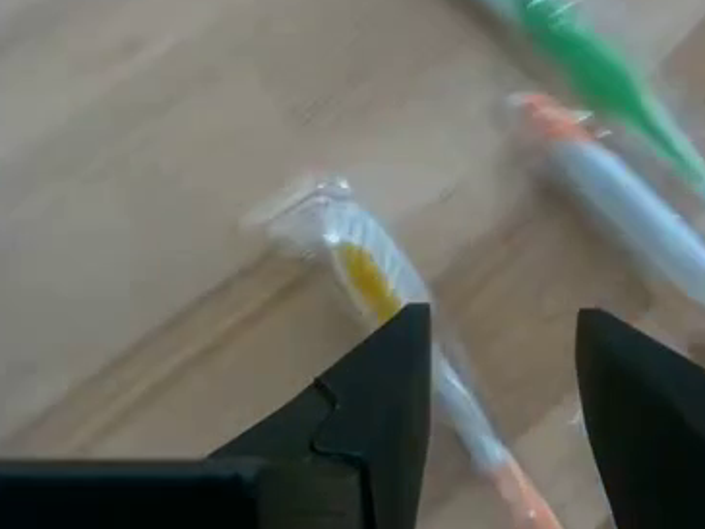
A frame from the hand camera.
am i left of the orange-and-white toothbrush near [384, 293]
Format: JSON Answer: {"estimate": false}
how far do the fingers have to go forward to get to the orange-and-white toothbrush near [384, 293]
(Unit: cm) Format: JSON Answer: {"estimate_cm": 2.2}
